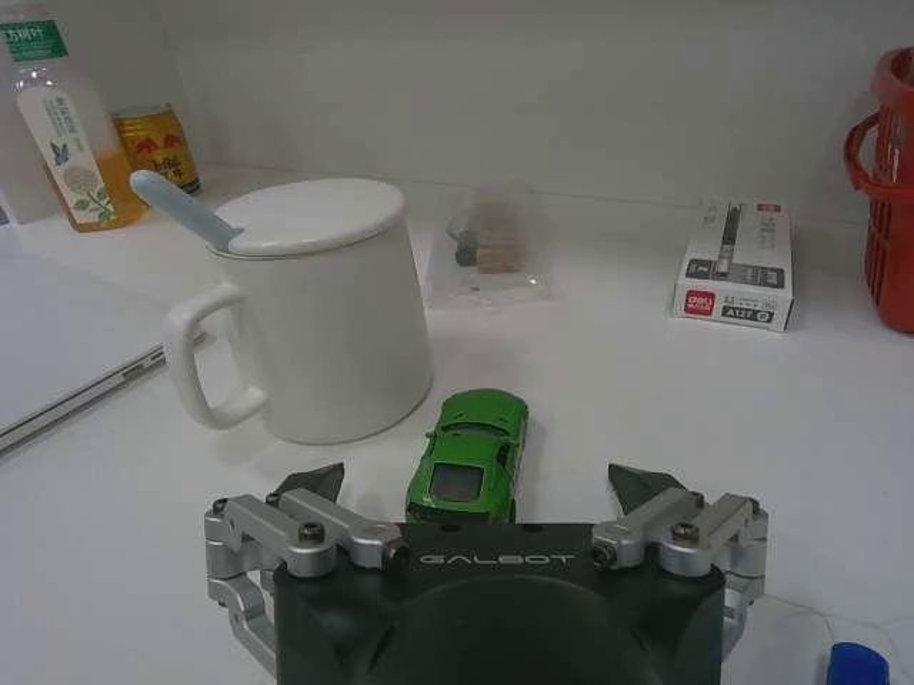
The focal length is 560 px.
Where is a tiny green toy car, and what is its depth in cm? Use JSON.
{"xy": [464, 478], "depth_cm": 19.7}
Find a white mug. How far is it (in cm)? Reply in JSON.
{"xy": [319, 288], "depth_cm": 21.2}
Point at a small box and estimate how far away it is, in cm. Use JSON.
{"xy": [737, 264], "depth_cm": 31.7}
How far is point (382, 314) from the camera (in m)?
0.231
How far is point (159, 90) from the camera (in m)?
0.665
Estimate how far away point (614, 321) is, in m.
0.319
